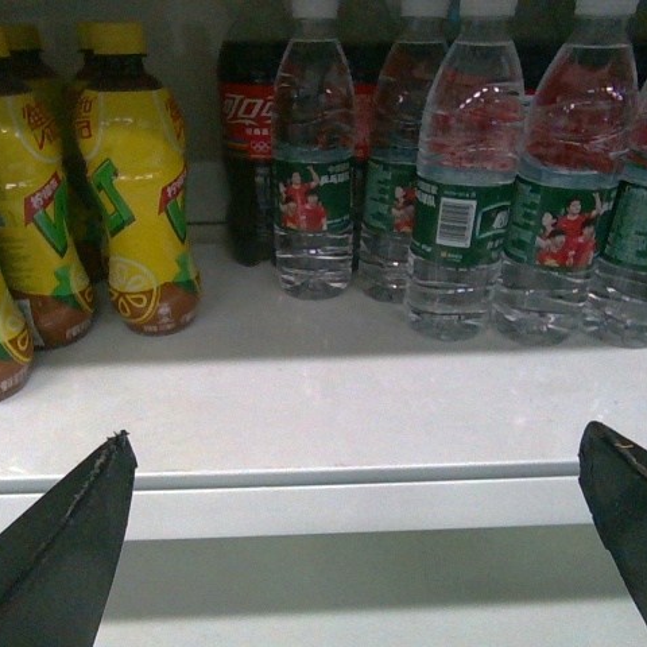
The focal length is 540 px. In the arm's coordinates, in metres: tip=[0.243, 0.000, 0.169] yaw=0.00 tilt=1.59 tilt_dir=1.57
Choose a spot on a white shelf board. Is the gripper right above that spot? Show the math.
White shelf board: at (285, 417)
Spot straight below the gripper: below the picture
Offset right in the picture ≈ -0.022 m
Offset up in the picture ≈ 0.180 m
Picture right, in the arm's axes = (cos(yaw), sin(yaw)) = (cos(0.00), sin(0.00)) = (1.000, 0.000)
Picture up, in the arm's axes = (-sin(yaw), cos(yaw)) = (0.000, 1.000)
Move = offset right × picture right + offset up × picture up = -0.022 × (1.000, 0.000) + 0.180 × (0.000, 1.000) = (-0.022, 0.180) m
New position = tip + move = (0.243, 0.000) + (-0.022, 0.180) = (0.221, 0.180) m
Distance to move = √((-0.022)² + 0.180²) = 0.181 m
Lined up (within 0.02 m)? 0.181 ≥ 0.02, so no
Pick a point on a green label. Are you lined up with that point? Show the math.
Green label: at (461, 221)
Spot straight below the gripper: below the picture
Offset right in the picture ≈ 0.091 m
Offset up in the picture ≈ 0.258 m
Picture right, in the arm's axes = (cos(yaw), sin(yaw)) = (cos(0.00), sin(0.00)) = (1.000, 0.000)
Picture up, in the arm's axes = (-sin(yaw), cos(yaw)) = (0.000, 1.000)
Move = offset right × picture right + offset up × picture up = 0.091 × (1.000, 0.000) + 0.258 × (0.000, 1.000) = (0.091, 0.258) m
New position = tip + move = (0.243, 0.000) + (0.091, 0.258) = (0.334, 0.258) m
Distance to move = √(0.091² + 0.258²) = 0.274 m
Lined up (within 0.02 m)? 0.274 ≥ 0.02, so no
